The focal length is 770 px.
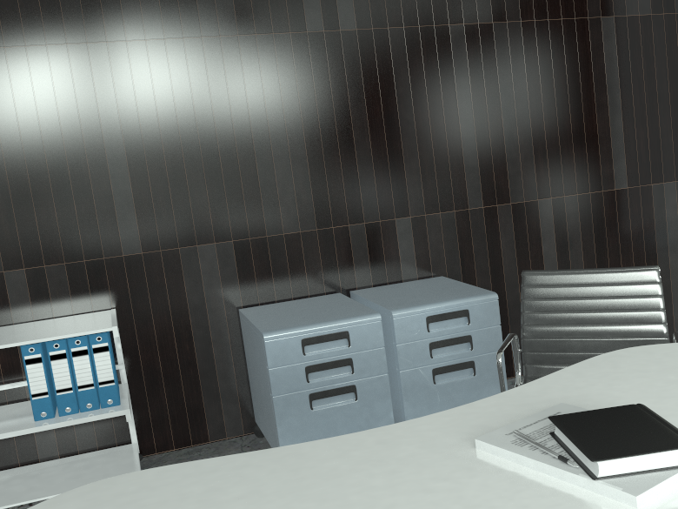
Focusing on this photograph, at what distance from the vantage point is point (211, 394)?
3.46 metres

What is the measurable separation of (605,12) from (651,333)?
2.02 meters

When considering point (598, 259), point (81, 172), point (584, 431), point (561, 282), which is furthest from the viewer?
point (598, 259)

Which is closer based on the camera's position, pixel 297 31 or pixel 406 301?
pixel 406 301

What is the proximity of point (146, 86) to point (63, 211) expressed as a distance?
62 centimetres

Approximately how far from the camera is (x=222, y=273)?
340cm

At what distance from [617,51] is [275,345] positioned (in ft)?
7.75

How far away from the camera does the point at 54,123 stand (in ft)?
10.3

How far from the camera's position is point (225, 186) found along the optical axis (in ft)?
11.0

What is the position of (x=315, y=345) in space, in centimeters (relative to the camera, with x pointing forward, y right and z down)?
(298, -9, 35)

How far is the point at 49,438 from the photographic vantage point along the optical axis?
10.8 ft

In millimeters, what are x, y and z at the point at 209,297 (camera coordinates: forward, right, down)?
(3395, -566, 185)

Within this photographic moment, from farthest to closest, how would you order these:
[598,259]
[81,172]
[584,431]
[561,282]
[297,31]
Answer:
[598,259], [297,31], [81,172], [561,282], [584,431]

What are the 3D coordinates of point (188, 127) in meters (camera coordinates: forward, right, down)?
(3.29, -0.64, -0.54)

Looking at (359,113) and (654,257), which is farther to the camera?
(654,257)

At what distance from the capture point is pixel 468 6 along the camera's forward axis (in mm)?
3617

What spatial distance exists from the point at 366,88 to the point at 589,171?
1262 mm

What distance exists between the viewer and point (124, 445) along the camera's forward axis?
3.39 m

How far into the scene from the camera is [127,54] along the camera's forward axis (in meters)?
3.20

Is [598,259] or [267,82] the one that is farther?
[598,259]

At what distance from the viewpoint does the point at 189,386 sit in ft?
11.3

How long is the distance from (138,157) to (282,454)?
220 centimetres

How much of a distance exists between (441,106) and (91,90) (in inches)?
61.3
